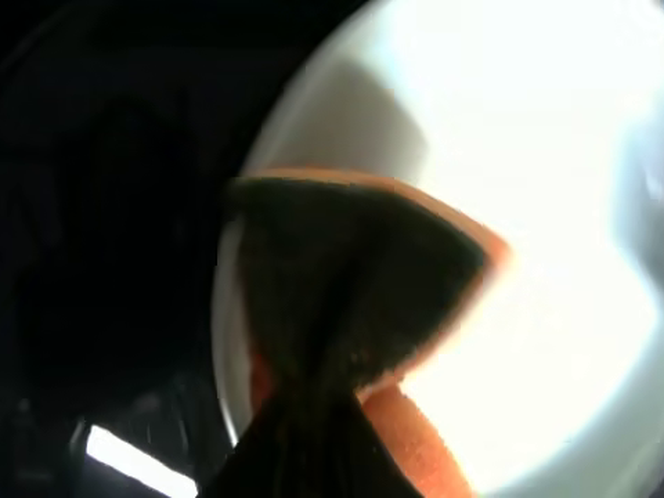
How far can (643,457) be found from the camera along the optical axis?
195 mm

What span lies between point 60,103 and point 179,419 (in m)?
0.085

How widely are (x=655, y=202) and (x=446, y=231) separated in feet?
0.341

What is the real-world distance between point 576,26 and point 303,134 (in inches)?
4.11

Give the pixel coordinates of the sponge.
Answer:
(346,289)

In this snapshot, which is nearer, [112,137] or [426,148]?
[112,137]

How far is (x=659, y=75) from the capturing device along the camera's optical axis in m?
0.176

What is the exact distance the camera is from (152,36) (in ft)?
0.335

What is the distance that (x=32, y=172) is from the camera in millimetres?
97

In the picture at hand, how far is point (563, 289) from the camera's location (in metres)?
0.176

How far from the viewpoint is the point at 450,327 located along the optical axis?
154 millimetres

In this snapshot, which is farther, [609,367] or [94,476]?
[609,367]

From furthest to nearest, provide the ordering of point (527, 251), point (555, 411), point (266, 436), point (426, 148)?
1. point (555, 411)
2. point (527, 251)
3. point (426, 148)
4. point (266, 436)

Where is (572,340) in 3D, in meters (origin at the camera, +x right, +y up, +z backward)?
(0.095, -0.036, -0.181)

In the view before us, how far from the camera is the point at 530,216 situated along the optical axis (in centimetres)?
16.3

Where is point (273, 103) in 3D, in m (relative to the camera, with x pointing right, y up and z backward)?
(-0.016, 0.039, -0.118)

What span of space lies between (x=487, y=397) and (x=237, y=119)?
0.131m

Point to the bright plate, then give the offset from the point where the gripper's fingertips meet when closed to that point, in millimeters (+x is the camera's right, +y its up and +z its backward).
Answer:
(555,208), offset (87, 49, -72)

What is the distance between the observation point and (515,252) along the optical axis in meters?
0.163
